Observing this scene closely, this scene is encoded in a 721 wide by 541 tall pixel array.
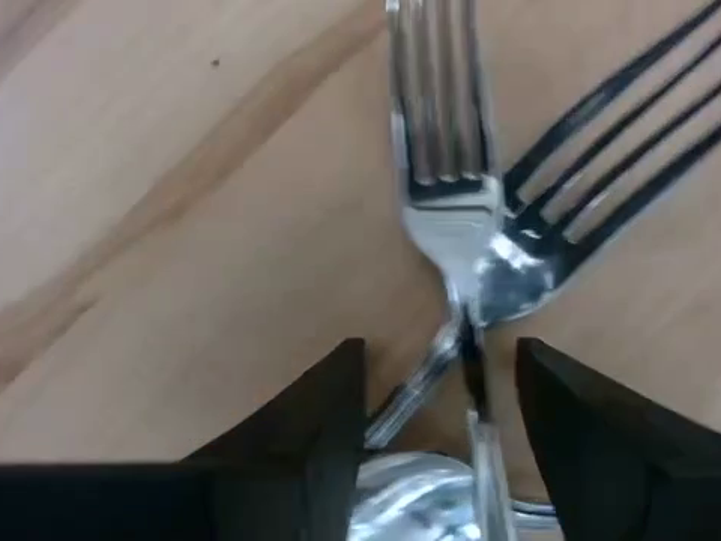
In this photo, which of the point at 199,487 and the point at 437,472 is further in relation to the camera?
the point at 437,472

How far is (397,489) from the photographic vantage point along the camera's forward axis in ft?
0.330

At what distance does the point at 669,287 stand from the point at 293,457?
90mm

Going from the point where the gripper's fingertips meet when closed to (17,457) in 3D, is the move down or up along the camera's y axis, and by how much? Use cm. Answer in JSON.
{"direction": "down", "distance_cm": 2.1}

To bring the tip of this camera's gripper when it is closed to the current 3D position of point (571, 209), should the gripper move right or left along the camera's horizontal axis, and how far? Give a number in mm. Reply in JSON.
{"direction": "right", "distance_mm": 29}

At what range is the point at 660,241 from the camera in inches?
4.06

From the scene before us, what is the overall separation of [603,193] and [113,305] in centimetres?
10.8

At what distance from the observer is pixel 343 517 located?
93mm

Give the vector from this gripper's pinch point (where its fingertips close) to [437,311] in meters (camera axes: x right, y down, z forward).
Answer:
(0.000, -0.010, -0.004)

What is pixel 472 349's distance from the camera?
4.03 inches

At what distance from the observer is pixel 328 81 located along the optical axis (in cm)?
10.2

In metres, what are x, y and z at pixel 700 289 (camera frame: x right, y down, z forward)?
(0.076, 0.004, 0.104)

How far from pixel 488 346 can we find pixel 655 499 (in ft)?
0.160

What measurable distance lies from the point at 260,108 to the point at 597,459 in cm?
9.0

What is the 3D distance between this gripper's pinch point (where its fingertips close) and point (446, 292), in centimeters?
1.5

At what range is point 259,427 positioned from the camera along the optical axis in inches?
2.58

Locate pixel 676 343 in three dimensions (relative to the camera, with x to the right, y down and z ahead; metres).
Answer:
(0.071, 0.016, 0.105)

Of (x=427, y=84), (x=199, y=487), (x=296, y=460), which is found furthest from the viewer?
(x=427, y=84)

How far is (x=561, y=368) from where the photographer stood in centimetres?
8.7

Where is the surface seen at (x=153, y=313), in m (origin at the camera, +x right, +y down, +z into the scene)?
(-0.044, 0.009, 0.105)

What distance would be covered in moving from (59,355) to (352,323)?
0.062 m

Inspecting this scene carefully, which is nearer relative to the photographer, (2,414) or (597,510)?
(597,510)

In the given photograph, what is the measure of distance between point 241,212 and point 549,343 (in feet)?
0.238

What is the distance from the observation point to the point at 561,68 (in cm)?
10.1

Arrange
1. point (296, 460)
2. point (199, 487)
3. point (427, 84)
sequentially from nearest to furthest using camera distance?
point (199, 487), point (296, 460), point (427, 84)

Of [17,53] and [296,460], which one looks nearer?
[296,460]

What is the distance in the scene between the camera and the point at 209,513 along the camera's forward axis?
0.133 feet
